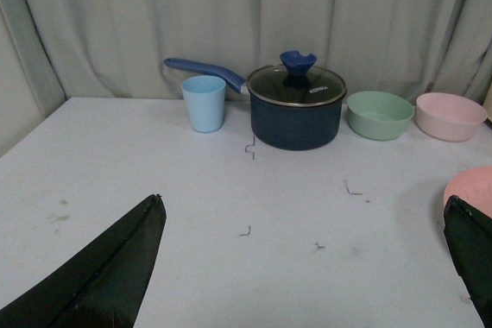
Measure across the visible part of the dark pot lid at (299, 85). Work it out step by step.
Actual size ≈ 16.5 cm
Endpoints: (247, 83), (345, 88)
Apparent size = sqrt((345 - 247)^2 + (88 - 83)^2) = 98 px
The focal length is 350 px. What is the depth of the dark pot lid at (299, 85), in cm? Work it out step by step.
Distance = focal length * actual size / apparent size = 350 * 16.5 / 98 = 58.9 cm
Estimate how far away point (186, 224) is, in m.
0.44
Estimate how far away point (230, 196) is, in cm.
48.8
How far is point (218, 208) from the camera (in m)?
0.47
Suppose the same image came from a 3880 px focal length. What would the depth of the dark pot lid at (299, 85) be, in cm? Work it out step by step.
Distance = focal length * actual size / apparent size = 3880 * 16.5 / 98 = 653.3 cm
